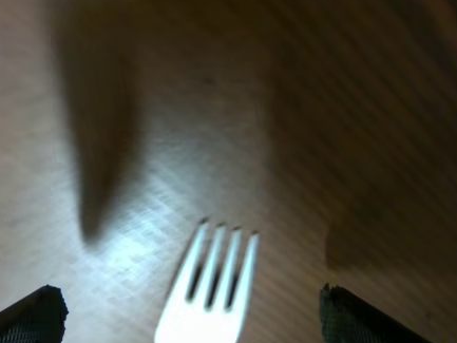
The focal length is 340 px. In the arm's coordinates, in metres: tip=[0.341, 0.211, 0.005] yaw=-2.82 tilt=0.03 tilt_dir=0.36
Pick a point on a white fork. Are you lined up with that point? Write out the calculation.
White fork: at (198, 330)
Going straight down, the gripper lands at: (186, 273)
Gap right in the image ≈ 0.004 m
Gap up in the image ≈ -0.022 m
Image right, in the arm's axes = (cos(yaw), sin(yaw)) = (cos(-2.82), sin(-2.82)) = (-0.949, -0.316)
Image up, in the arm's axes = (-sin(yaw), cos(yaw)) = (0.316, -0.949)
Move = gap right × image right + gap up × image up = 0.004 × (-0.949, -0.316) + (-0.022) × (0.316, -0.949) = (-0.011, 0.020) m
New position = tip + move = (0.341, 0.211) + (-0.011, 0.020) = (0.330, 0.231) m
Distance to move = √((-0.011)² + 0.020²) = 0.023 m
Lined up (within 0.02 m)? 0.023 ≥ 0.02, so no
